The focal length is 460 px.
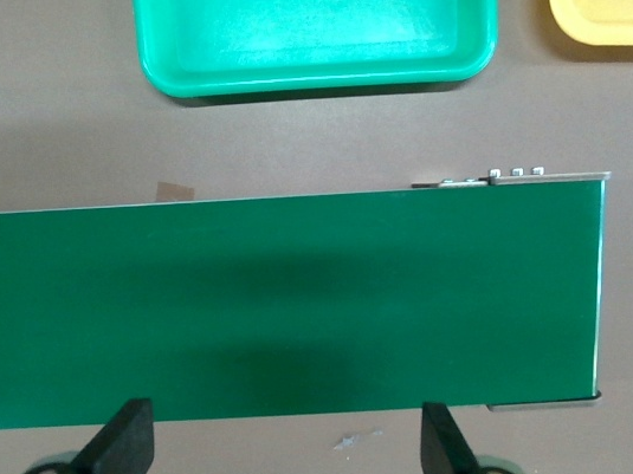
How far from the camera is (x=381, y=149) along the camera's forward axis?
14.05 inches

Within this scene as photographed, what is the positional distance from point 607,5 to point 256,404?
386mm

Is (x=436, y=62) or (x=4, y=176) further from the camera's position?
(x=4, y=176)

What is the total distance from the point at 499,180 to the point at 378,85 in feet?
0.398

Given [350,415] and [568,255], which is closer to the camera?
[568,255]

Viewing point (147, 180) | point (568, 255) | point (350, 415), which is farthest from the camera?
point (350, 415)

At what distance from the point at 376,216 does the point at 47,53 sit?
0.914ft

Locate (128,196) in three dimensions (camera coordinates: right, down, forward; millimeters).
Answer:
(-149, -32, 363)

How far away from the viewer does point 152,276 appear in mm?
298

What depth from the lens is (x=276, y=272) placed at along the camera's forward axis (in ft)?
0.976

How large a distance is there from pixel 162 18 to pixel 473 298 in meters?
0.296

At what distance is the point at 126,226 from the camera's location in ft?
0.964

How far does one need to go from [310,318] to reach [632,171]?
280 millimetres

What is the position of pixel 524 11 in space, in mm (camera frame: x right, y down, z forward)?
(156, -169, 341)

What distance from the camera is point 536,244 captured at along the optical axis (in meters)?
0.296

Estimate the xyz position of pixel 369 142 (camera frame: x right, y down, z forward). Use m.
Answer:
(0.041, -0.073, 0.356)

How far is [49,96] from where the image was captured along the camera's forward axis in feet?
1.159

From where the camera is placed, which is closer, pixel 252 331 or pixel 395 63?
pixel 252 331

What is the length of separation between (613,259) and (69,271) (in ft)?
1.342

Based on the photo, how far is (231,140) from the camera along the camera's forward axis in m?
0.357

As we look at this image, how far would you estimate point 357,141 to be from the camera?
35.6 centimetres

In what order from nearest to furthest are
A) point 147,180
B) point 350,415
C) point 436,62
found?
point 436,62
point 147,180
point 350,415

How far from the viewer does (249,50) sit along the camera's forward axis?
0.347 m
